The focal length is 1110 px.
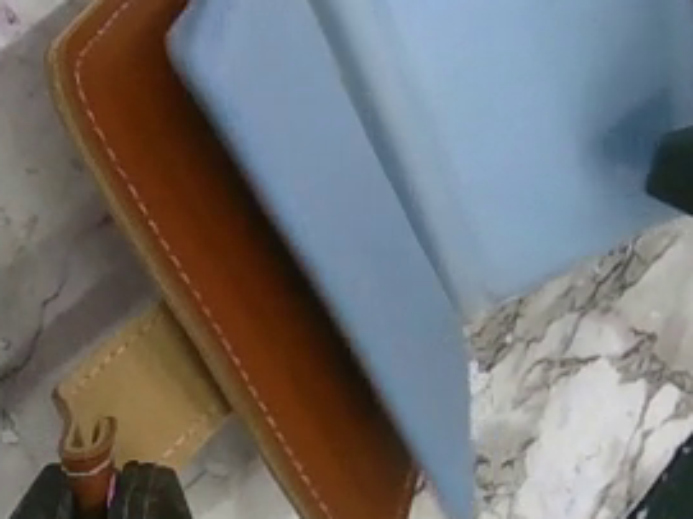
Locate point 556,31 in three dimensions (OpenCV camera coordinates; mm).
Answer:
(36, -40, 208)

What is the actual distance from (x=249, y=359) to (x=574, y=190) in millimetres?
86

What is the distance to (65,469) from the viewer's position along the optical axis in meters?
0.132

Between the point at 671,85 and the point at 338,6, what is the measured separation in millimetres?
72

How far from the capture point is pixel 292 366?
0.557 ft

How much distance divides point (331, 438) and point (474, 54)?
0.072m

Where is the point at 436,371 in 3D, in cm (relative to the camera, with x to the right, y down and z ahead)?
(1.4, 1.9, 19.1)

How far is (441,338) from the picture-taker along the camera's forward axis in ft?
0.649

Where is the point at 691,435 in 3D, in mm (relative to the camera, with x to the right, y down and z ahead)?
(95, 50, 329)

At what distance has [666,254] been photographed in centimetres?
31.0

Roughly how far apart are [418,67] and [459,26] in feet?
0.033

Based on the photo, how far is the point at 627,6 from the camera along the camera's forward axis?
213 millimetres

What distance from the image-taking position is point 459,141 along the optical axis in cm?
20.4

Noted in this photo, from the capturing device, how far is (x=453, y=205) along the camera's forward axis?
0.680ft

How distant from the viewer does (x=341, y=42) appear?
0.609ft

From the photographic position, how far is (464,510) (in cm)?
18.8
